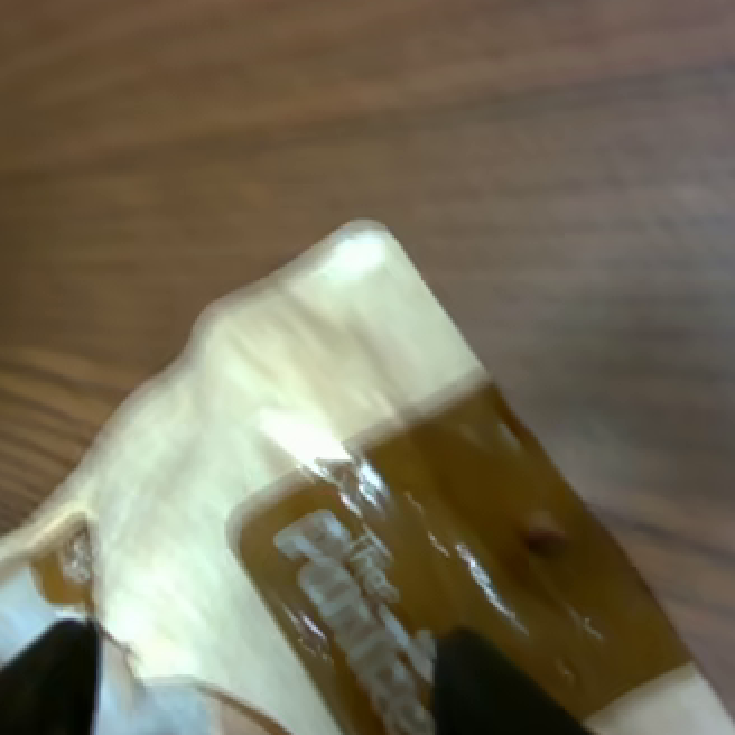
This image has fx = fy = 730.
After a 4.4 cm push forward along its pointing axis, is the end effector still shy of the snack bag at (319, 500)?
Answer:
yes
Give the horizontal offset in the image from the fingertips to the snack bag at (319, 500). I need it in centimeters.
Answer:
1.1 cm right
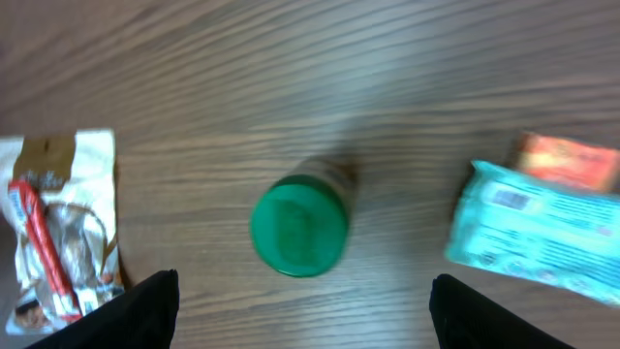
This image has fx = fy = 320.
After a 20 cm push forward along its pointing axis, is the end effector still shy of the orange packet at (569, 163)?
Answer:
no
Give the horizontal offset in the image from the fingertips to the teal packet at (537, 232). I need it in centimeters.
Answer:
16.0 cm right
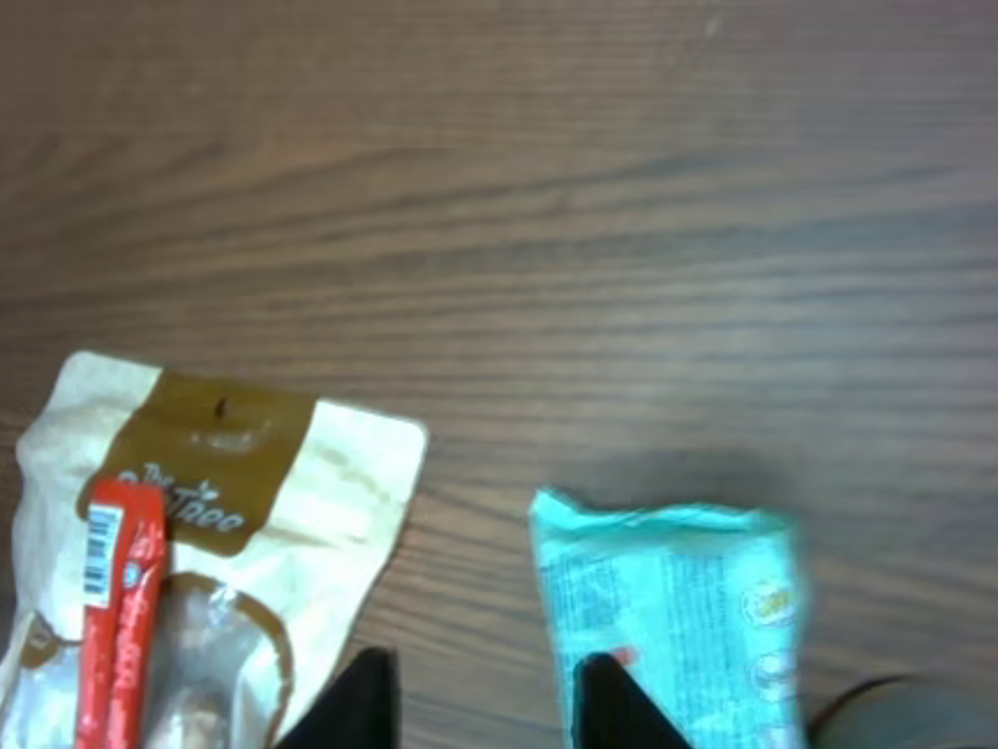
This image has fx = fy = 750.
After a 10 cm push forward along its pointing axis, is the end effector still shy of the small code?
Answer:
yes
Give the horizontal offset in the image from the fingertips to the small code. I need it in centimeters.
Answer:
13.0 cm left
